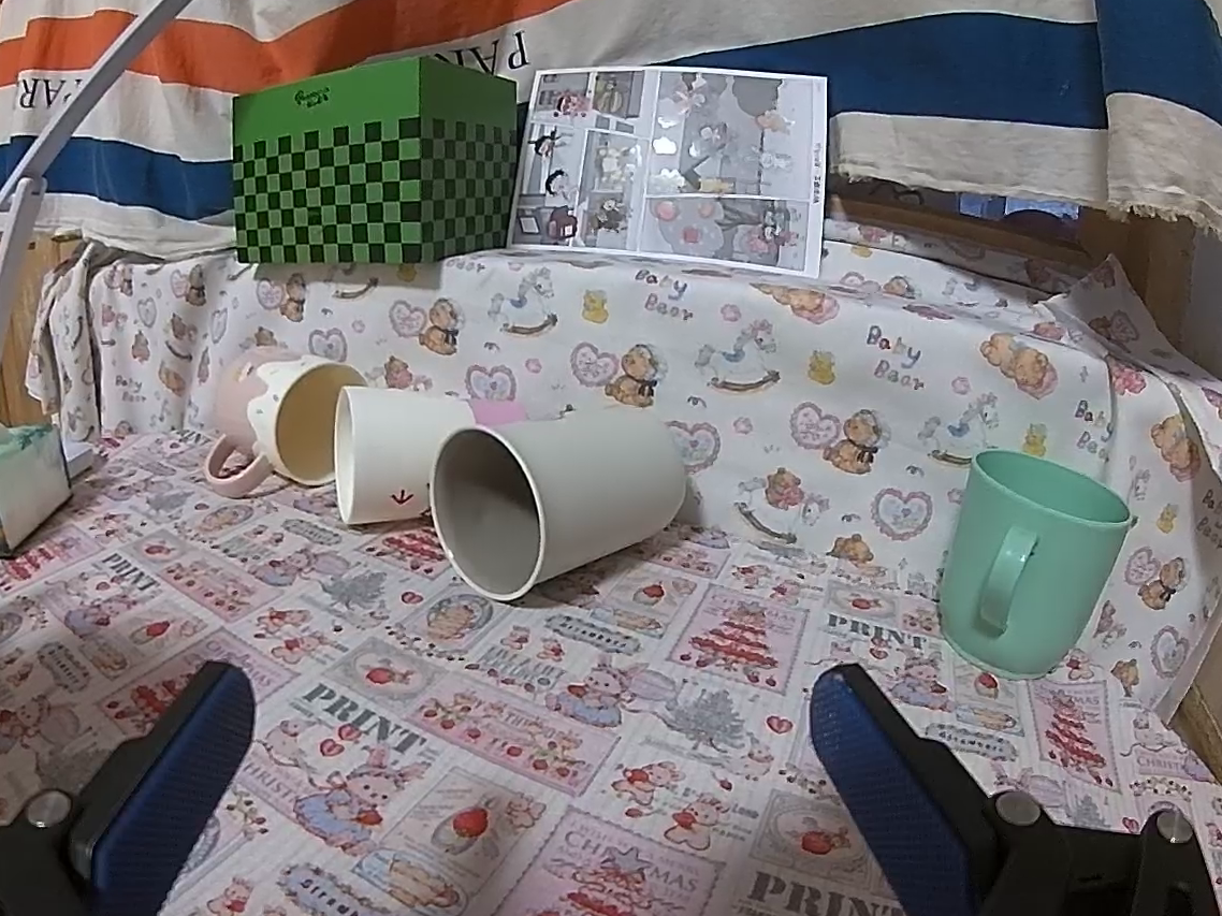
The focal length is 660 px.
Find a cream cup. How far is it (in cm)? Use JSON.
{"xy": [384, 456], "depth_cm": 33.8}
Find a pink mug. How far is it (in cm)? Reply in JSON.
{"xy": [282, 422], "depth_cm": 38.5}
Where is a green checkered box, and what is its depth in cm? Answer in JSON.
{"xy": [373, 177], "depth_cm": 37.4}
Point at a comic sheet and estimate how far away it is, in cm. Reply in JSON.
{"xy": [678, 165], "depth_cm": 42.3}
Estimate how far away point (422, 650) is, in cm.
27.0
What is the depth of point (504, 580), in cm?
32.6
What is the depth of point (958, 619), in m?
0.27
